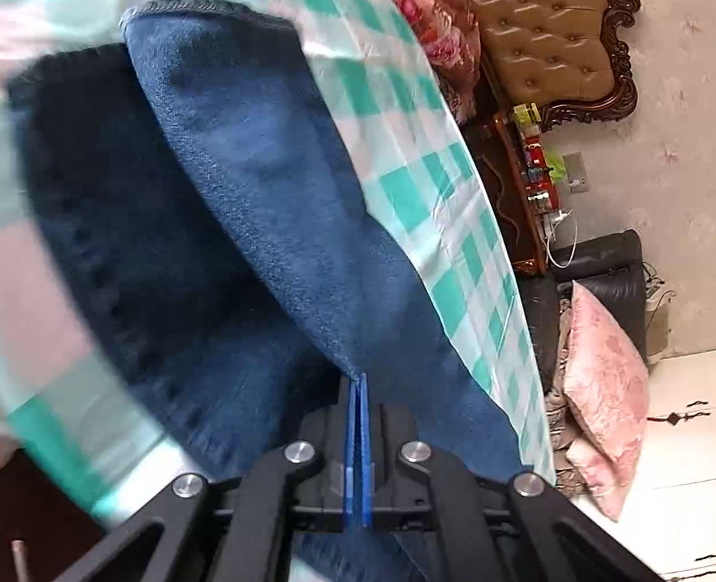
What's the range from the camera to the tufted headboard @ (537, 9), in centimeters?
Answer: Looks like 92.1 centimeters.
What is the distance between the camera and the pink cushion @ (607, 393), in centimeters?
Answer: Close to 86.8 centimeters.
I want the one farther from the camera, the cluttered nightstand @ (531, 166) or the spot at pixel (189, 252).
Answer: I think the cluttered nightstand @ (531, 166).
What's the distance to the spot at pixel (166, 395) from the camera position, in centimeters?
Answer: 11.5 centimeters, roughly.
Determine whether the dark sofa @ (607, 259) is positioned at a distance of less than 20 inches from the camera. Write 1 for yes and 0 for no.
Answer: 0
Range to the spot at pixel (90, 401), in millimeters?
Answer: 104 millimeters from the camera.
